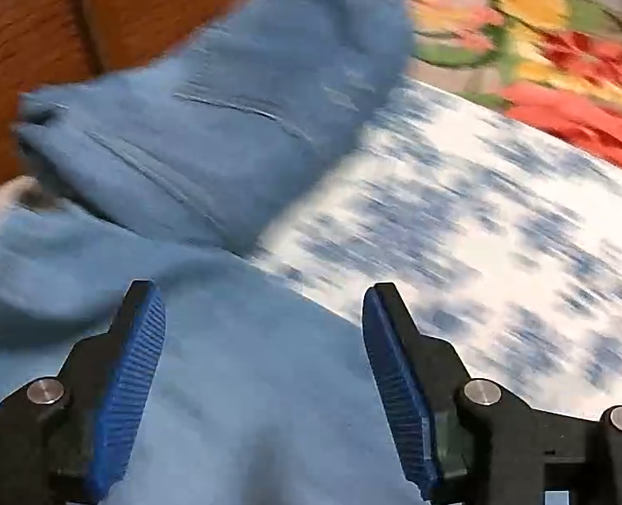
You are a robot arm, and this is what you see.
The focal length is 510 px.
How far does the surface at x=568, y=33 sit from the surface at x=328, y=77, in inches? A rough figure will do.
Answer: Roughly 39 inches.
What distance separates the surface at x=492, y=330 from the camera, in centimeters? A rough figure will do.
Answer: Roughly 27 centimeters from the viewpoint.
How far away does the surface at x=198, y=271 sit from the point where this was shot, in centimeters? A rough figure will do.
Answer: Depth: 24 centimeters.
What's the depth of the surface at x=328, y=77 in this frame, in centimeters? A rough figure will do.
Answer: The camera is 34 centimeters from the surface at x=328, y=77.
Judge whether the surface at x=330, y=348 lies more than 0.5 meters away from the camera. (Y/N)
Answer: N.
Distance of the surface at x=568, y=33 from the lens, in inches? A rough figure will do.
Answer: Estimated at 41 inches.
